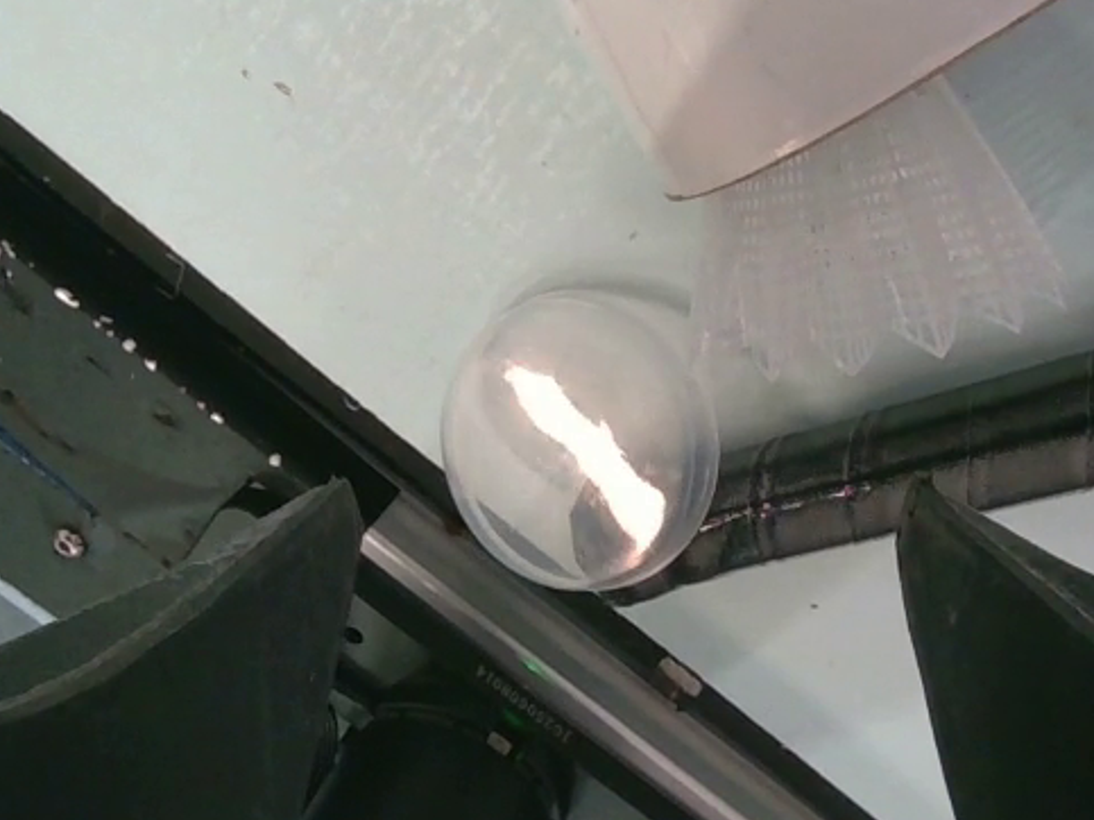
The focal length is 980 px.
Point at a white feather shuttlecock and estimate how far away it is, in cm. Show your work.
Position in the image: (877, 238)
Opposite edges: (704, 348), (1010, 185)
Span in pixels = sqrt((1010 - 704)^2 + (348 - 185)^2) = 347 px
Physical span: about 6.9 cm
Distance = focal length * physical span / span in pixels = 980 * 6.9 / 347 = 19.5 cm
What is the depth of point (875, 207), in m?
0.188
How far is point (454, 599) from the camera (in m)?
0.268
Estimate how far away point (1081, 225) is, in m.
0.179
